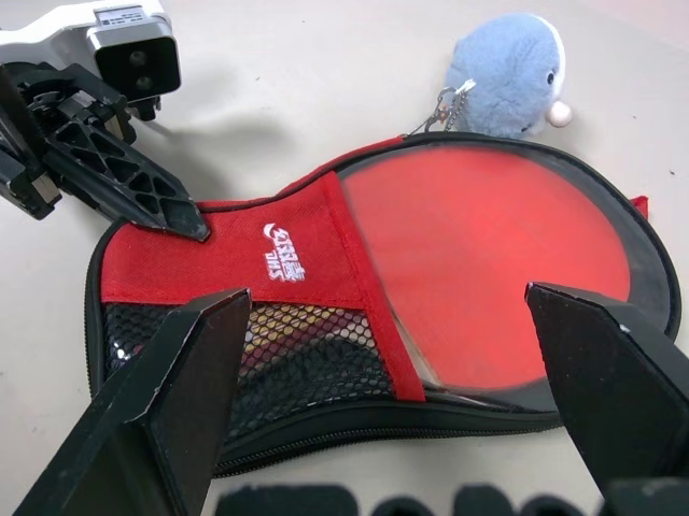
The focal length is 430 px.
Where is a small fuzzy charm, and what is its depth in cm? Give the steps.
Location: (510, 61)
Opposite edges: (446, 76), (564, 76)
Apparent span = 564 - 446 = 118 px
True span ~ 6.5 cm
Depth = focal length * true span / apparent span = 430 * 6.5 / 118 = 23.7 cm
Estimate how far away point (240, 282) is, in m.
0.174
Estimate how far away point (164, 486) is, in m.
0.061
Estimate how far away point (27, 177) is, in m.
0.158
